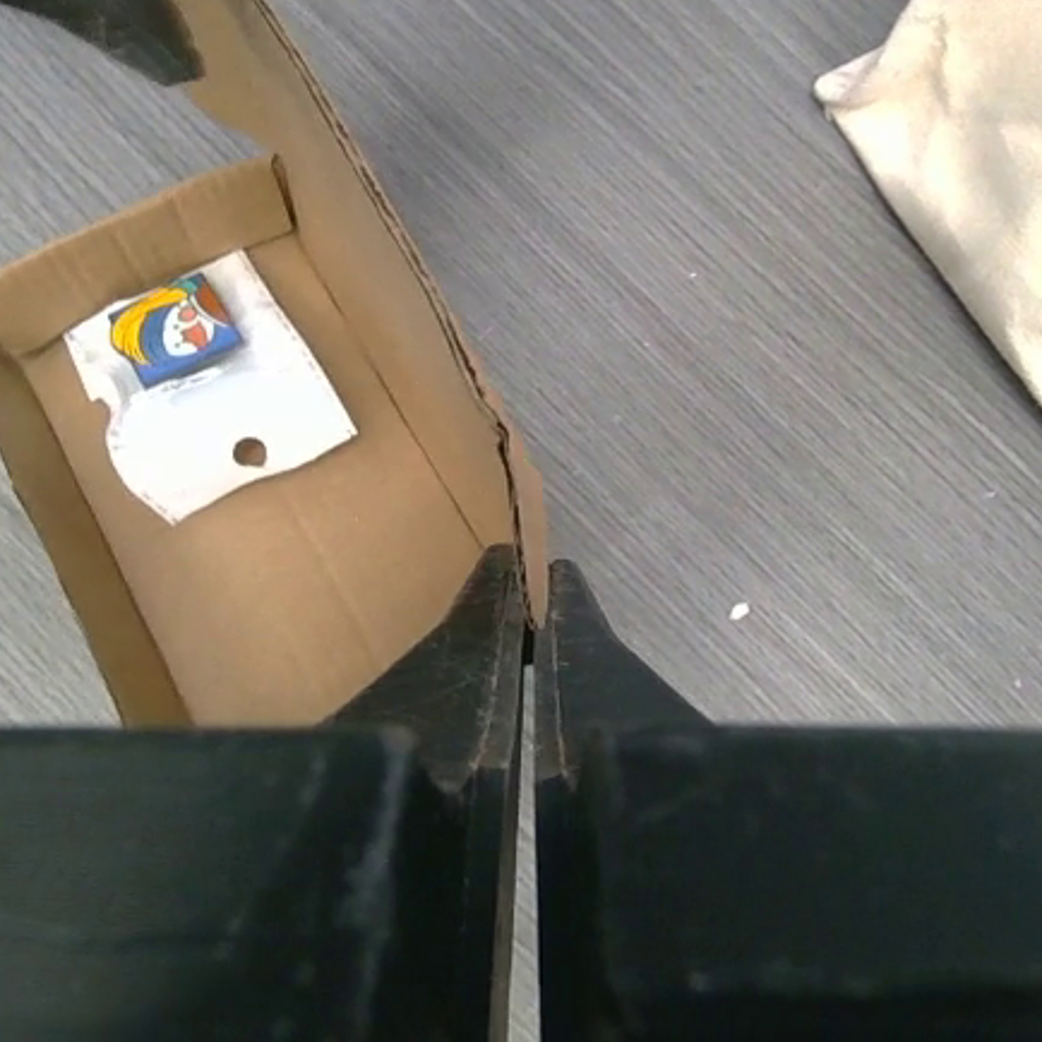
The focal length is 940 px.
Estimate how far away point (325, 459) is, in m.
0.23
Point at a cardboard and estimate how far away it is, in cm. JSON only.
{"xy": [258, 611], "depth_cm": 22.1}
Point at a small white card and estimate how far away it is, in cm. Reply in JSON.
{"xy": [219, 399], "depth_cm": 21.9}
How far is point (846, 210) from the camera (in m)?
0.28
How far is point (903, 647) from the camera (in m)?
0.26
